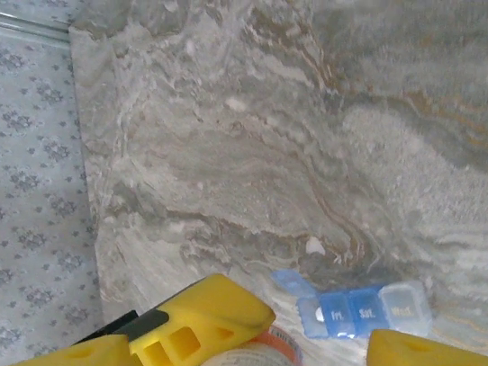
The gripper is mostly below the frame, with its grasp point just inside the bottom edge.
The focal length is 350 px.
**Question:** How far in front of the end effector tip, along its axis, is the translucent blue pill box at <366, 310>? [centimeters]
**Answer:** That'd be 15.5cm.

**Question:** In this wrist-cam shot, is the translucent blue pill box at <366, 310> on the left or the right side of the fingers?
**Answer:** Right, as far as I can tell.

